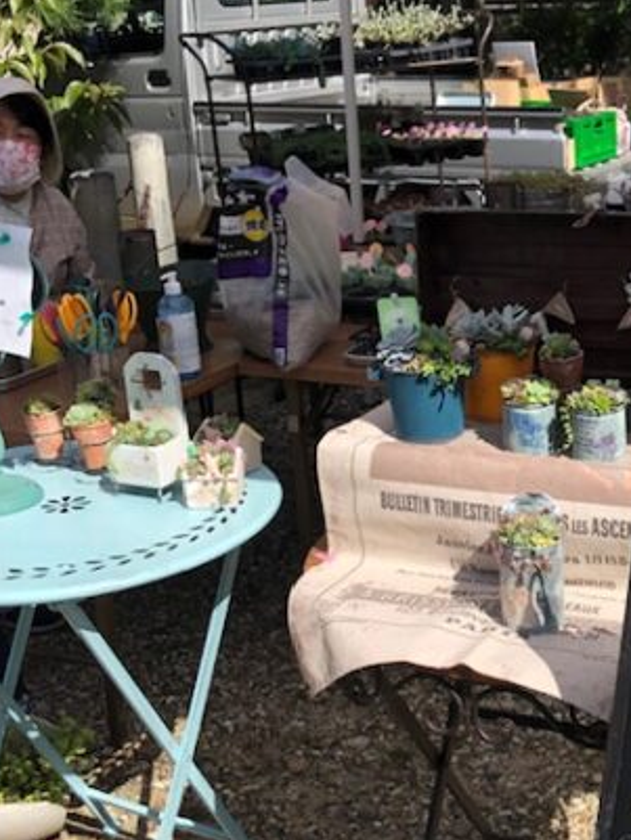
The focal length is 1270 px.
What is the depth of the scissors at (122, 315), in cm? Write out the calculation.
Edge pixels: (119, 289), (127, 345)
Actual size across the line of sight ≈ 12.5 cm
Size in pixels = sqrt((127 - 119)^2 + (345 - 289)^2) = 57 px
Depth = focal length * actual size / size in pixels = 1270 * 12.5 / 57 = 278.5 cm
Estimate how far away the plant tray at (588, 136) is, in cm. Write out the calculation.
Edge pixels: (590, 110), (590, 168)
Actual size across the line of sight ≈ 25.0 cm
Size in pixels = 168 - 110 = 58 px
Depth = focal length * actual size / size in pixels = 1270 * 25.0 / 58 = 547.4 cm
